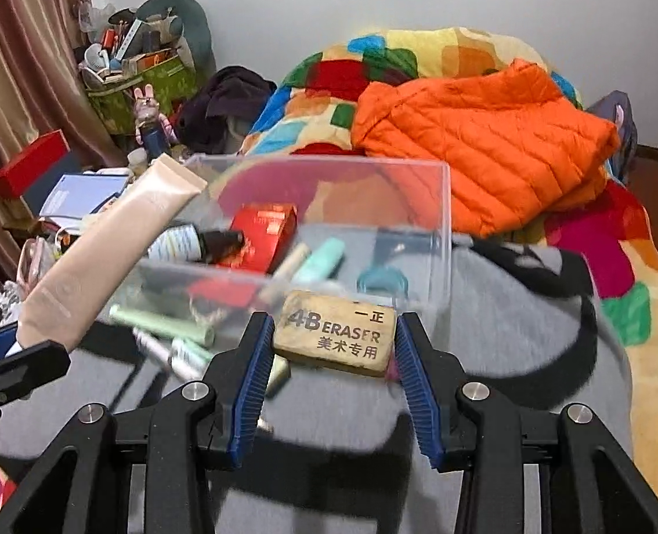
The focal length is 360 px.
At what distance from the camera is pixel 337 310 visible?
0.406ft

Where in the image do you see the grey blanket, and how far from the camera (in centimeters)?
(512, 348), 22.7 centimeters

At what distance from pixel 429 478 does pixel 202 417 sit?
15.6 cm

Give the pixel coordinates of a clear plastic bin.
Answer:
[430,221]

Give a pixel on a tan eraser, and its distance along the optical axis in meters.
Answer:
[335,331], 0.120 meters

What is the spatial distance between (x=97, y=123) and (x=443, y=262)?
206.9 cm

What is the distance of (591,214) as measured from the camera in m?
0.469

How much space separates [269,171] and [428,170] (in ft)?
0.490

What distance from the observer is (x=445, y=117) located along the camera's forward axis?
528 millimetres

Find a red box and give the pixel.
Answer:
[264, 228]

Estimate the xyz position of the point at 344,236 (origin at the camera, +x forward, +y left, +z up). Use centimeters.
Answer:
(34.1, -1.5, 2.9)

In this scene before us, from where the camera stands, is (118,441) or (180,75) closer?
(118,441)

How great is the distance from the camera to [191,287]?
23.0 centimetres

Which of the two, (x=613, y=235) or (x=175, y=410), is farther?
(x=613, y=235)

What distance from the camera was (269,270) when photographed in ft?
0.966

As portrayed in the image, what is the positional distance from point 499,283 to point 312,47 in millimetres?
1712

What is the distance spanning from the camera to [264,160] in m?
0.326

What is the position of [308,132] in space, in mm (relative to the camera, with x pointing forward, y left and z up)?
(693, 41, 273)

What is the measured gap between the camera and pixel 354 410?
21.2 centimetres

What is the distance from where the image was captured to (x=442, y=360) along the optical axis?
3.71 inches

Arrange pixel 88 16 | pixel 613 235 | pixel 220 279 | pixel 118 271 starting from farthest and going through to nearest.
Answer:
pixel 88 16, pixel 613 235, pixel 220 279, pixel 118 271
